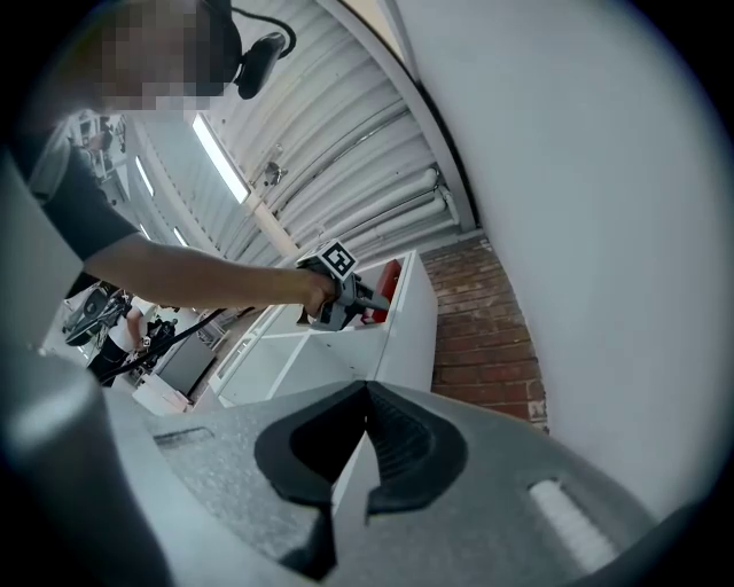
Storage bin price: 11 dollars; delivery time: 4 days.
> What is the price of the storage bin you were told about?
11 dollars
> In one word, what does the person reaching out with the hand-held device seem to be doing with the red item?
Grasping
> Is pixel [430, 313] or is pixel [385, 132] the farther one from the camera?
Pixel [385, 132]
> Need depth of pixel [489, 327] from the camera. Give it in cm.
54.5 centimeters
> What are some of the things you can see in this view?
A person, a hand-held gripper, a red object, white shelving, ceiling lights, a brick-patterned surface
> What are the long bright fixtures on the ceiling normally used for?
Lighting the room
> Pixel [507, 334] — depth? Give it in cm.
48.4 centimeters
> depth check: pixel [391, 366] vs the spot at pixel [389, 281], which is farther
The spot at pixel [389, 281]
